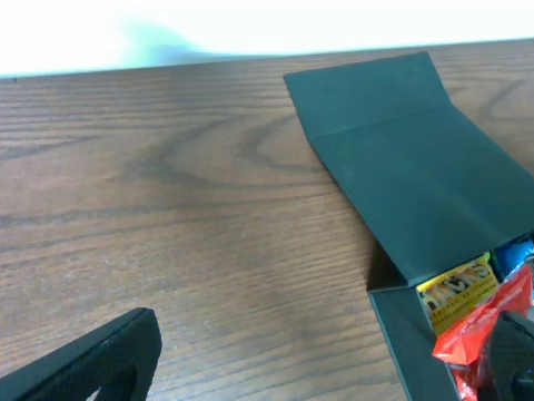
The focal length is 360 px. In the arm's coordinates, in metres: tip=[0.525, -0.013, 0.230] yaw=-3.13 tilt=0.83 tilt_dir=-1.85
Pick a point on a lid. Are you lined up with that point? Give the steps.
Lid: at (446, 198)
Where the gripper would land if lowered vertically: (236, 324)
Offset right in the image ≈ 0.178 m
Offset up in the image ≈ 0.113 m
Image right, in the arm's axes = (cos(yaw), sin(yaw)) = (cos(-3.13), sin(-3.13)) = (-1.000, -0.012)
Image up, in the arm's axes = (-sin(yaw), cos(yaw)) = (0.012, -1.000)
Move = offset right × image right + offset up × image up = 0.178 × (-1.000, -0.012) + 0.113 × (0.012, -1.000) = (-0.177, -0.115) m
New position = tip + move = (0.525, -0.013) + (-0.177, -0.115) = (0.348, -0.128) m
Distance to move = √((-0.177)² + (-0.115)²) = 0.211 m
Lined up (within 0.02 m)? 0.211 ≥ 0.02, so no
